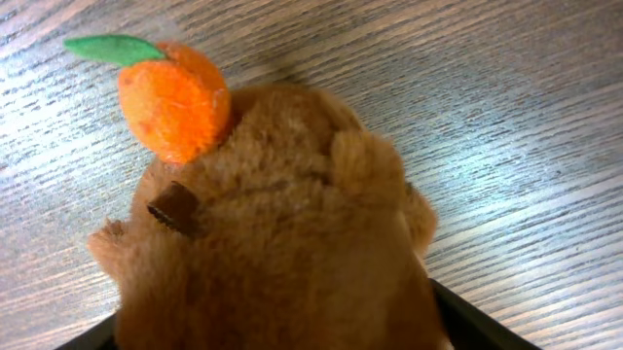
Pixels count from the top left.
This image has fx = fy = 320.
<question>Which of the spot at (452, 262) and the spot at (281, 36) is at the greater distance from the camera?</question>
<answer>Comparing the spot at (452, 262) with the spot at (281, 36), the object at greater depth is the spot at (452, 262).</answer>
<question>Hey, which is nearer the camera, the spot at (601, 107) or the spot at (445, 267)?</question>
<answer>Measured from the camera, the closer of the spot at (601, 107) and the spot at (445, 267) is the spot at (601, 107).</answer>
<question>From where this photo was taken, how far away is the spot at (32, 231)?</question>
<answer>Seen from the camera, the spot at (32, 231) lies at a depth of 114 millimeters.</answer>
<question>i need the depth for the spot at (95, 216)</question>
<answer>The z-distance from the camera to the spot at (95, 216) is 113 millimeters.</answer>
<question>The spot at (505, 131) to the spot at (95, 216), how far?</question>
<answer>The direct distance between the spot at (505, 131) and the spot at (95, 216) works out to 148 millimeters.</answer>
<question>How far is the spot at (452, 262) to the spot at (32, 231)?</question>
<answer>The 3D distance between the spot at (452, 262) and the spot at (32, 231) comes to 162 millimeters.</answer>
<question>How long would a straight line from the spot at (601, 107) to the spot at (445, 267) be?</question>
<answer>Going straight from the spot at (601, 107) to the spot at (445, 267) covers 79 millimeters.</answer>
